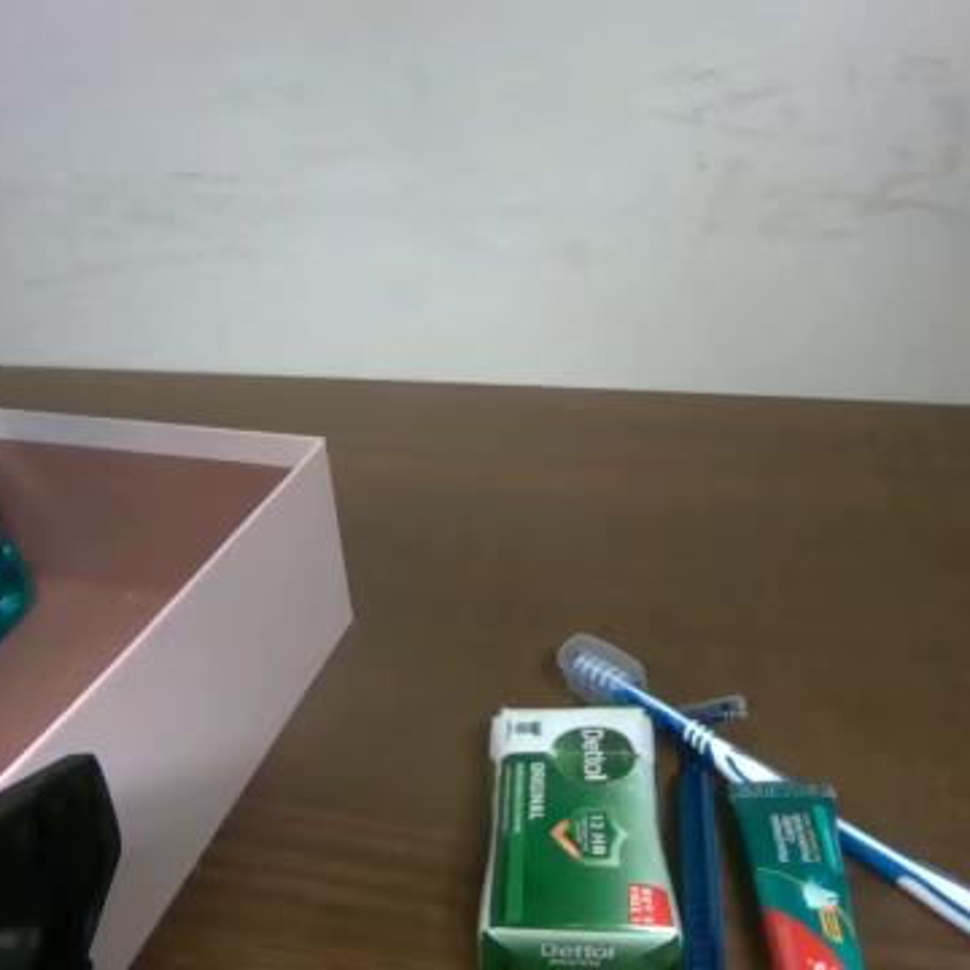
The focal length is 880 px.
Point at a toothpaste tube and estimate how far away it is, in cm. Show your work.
Pixel: (785, 809)
Opposite edges: (756, 883), (841, 869)
Span in the image = √((841 − 756)² + (883 − 869)²) = 86 px
True span ≈ 2.5 cm
Depth = focal length × true span ÷ span in the image = 880 × 2.5 ÷ 86 = 25.6 cm
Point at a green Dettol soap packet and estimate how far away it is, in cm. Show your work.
Pixel: (580, 912)
Opposite edges: (491, 839), (658, 839)
Span in the image = 658 − 491 = 167 px
True span ≈ 4.9 cm
Depth = focal length × true span ÷ span in the image = 880 × 4.9 ÷ 167 = 25.8 cm
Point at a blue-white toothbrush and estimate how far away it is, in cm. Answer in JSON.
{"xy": [604, 674], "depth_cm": 33.2}
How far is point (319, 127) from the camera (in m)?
0.572
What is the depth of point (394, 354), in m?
0.642
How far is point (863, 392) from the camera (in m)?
0.608
